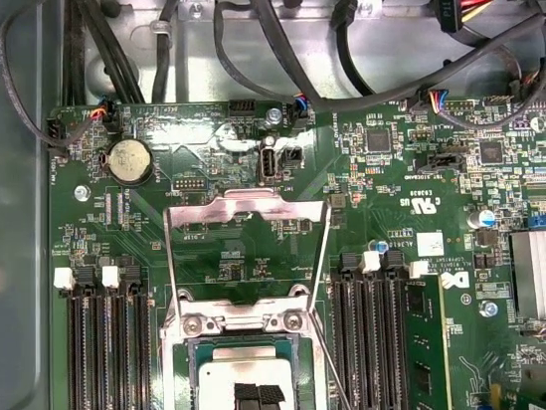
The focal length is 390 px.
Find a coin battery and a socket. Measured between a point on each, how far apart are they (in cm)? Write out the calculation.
Coin battery: at (130, 162), depth ~ 18.5 cm
Socket: at (315, 379), depth ~ 18.4 cm
Gap across the image ~ 13.4 cm
Depth gap = 18.5 - 18.4 = 0.1 cm
Distance = sqrt(gap across the image**2 + depth gap**2) = sqrt(13.4**2 + 0.1**2) = 13.4 cm
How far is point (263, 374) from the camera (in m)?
0.176
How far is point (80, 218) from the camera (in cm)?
18.8
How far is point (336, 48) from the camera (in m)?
0.213
